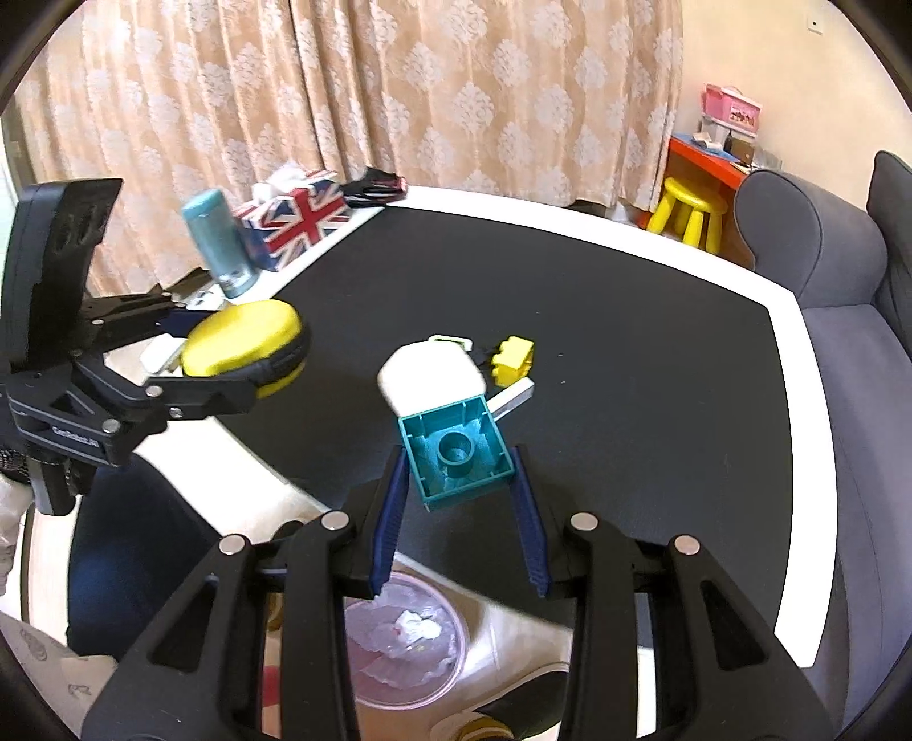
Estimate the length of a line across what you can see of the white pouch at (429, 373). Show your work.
Physical size ~ 8.1 cm
Edges: (379, 389), (472, 361)
Size in pixels = sqrt((472 - 379)**2 + (389 - 361)**2) = 97 px
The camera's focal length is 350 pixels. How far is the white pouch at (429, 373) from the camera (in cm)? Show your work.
Depth = focal length * physical size / size in pixels = 350 * 8.1 / 97 = 29.2 cm
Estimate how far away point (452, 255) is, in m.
0.442
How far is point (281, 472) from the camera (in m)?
0.260
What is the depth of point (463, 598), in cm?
19.4
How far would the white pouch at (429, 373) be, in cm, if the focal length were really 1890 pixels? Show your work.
Depth = focal length * physical size / size in pixels = 1890 * 8.1 / 97 = 157.8 cm
